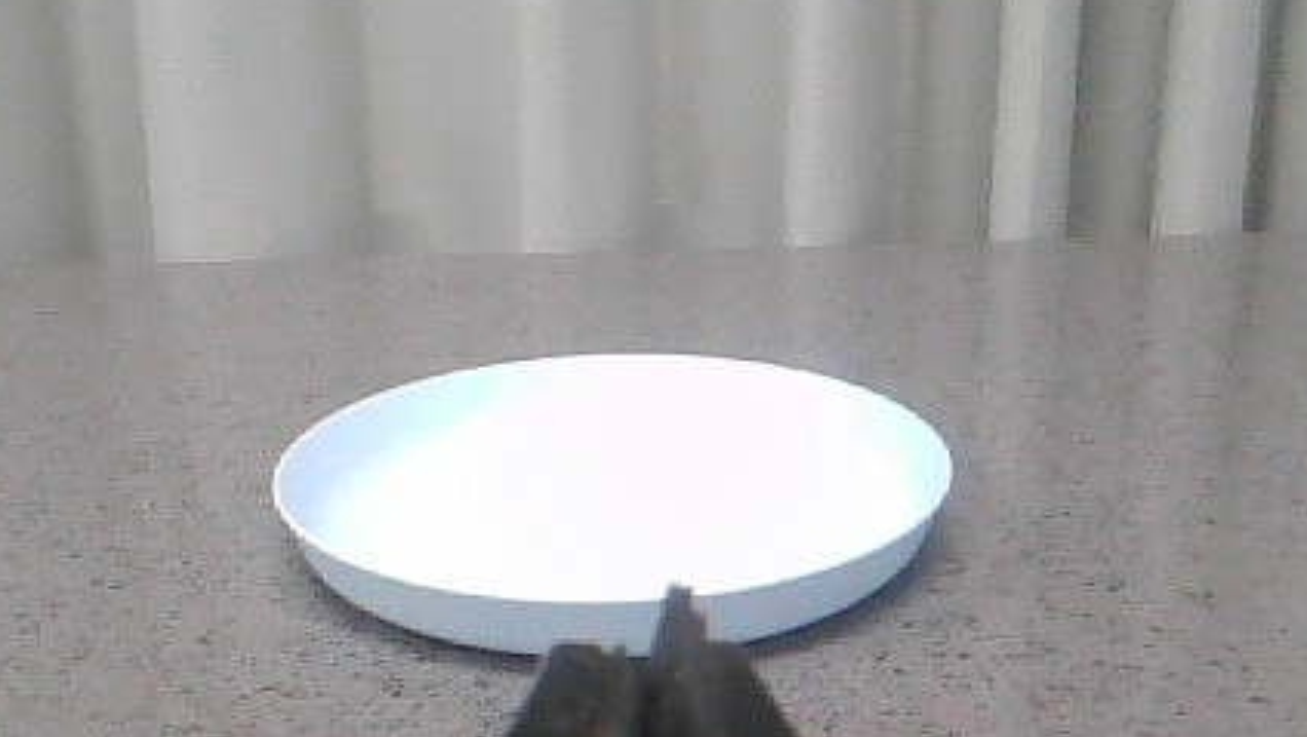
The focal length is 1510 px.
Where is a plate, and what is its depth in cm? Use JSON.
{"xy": [611, 494], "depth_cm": 44.4}
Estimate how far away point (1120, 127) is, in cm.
76.8
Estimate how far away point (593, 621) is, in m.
0.34
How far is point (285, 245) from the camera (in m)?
0.74
